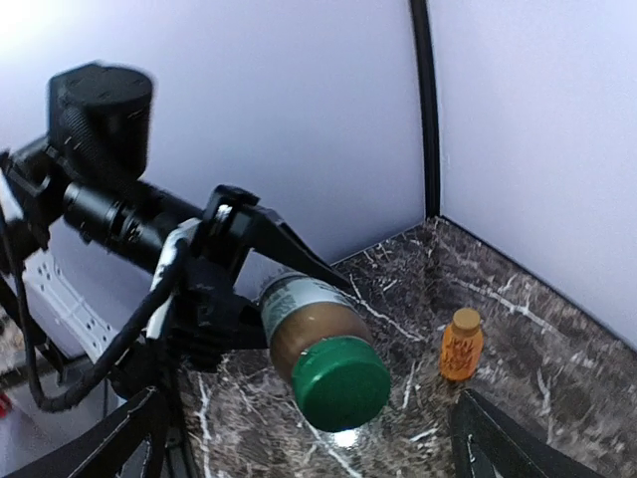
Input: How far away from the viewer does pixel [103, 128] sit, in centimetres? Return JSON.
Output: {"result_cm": 15.0}
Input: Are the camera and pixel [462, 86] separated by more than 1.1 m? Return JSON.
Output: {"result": false}
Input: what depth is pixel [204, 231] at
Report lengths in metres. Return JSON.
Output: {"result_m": 0.190}
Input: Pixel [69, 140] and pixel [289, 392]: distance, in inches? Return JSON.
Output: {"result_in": 18.8}
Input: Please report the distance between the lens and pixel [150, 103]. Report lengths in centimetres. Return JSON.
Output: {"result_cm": 16.7}
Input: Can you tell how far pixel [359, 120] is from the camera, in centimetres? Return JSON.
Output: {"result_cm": 68.4}
